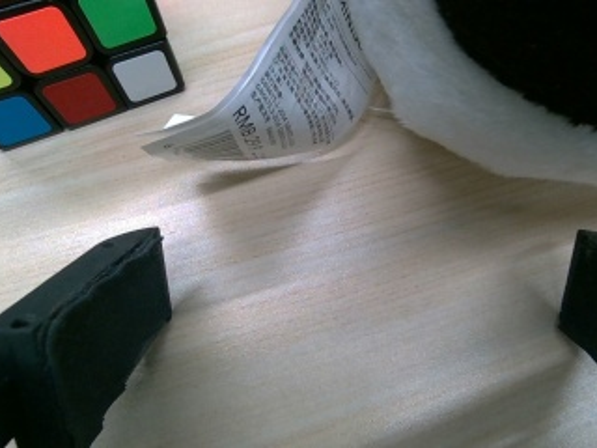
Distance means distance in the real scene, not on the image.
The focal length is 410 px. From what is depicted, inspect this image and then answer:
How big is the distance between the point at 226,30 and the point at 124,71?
0.139ft

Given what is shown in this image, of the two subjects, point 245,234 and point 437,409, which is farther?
point 245,234

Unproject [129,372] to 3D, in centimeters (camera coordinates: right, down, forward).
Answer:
(-3.0, 2.6, 7.4)

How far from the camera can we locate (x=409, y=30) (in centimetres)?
7.0

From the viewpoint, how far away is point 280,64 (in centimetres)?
8.6

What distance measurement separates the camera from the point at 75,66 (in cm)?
11.1

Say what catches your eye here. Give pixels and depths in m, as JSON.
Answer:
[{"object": "bare tabletop", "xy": [344, 308], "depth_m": 0.097}]

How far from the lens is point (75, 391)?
61 mm

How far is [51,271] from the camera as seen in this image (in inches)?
4.22

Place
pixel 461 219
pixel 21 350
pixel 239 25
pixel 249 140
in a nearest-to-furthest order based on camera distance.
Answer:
pixel 21 350
pixel 249 140
pixel 461 219
pixel 239 25

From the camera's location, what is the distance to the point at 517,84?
59 mm

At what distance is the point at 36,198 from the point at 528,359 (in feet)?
0.440

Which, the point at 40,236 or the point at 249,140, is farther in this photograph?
the point at 40,236

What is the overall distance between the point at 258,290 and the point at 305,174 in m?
0.035

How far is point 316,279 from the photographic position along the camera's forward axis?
0.101 metres

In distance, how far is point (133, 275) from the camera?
74 mm

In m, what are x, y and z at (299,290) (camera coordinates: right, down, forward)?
(0.000, 0.016, 0.100)

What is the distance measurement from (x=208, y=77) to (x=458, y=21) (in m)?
0.092
